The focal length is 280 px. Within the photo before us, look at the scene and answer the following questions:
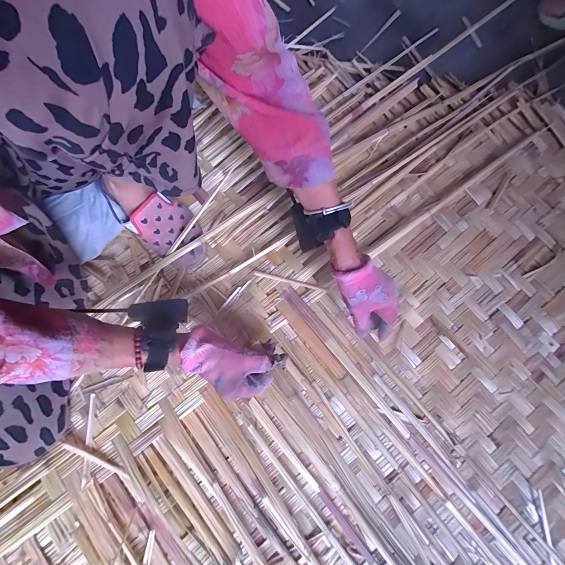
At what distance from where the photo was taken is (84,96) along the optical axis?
14.0 cm

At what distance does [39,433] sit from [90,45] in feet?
1.492

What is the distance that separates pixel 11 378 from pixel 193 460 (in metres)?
0.264

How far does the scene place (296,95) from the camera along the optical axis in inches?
11.44

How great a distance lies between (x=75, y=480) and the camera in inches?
15.98

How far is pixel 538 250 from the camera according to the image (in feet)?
1.667

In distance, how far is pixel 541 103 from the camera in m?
0.591

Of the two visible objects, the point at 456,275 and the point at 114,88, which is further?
the point at 456,275

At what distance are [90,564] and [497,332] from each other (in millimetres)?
704

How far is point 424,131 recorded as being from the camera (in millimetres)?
558

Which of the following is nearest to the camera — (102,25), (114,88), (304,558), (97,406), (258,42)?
(102,25)

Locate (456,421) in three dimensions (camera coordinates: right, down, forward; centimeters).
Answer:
(27.8, 22.3, 44.5)

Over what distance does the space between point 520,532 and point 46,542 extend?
68.6cm

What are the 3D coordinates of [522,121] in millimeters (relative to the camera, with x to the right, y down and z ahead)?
(495, -333, 572)

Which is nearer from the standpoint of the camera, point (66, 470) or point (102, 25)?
point (102, 25)

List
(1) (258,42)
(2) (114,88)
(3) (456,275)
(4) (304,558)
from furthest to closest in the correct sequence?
(3) (456,275) > (4) (304,558) > (1) (258,42) > (2) (114,88)

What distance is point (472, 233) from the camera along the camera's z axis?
0.511m

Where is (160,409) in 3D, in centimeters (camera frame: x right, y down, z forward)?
(-19.2, 19.9, 43.5)

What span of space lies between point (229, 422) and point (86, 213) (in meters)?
0.402

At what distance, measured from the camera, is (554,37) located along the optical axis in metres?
0.607

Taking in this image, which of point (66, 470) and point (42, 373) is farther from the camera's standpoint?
point (66, 470)

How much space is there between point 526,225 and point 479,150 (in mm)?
173

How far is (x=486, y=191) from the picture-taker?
53.2 cm
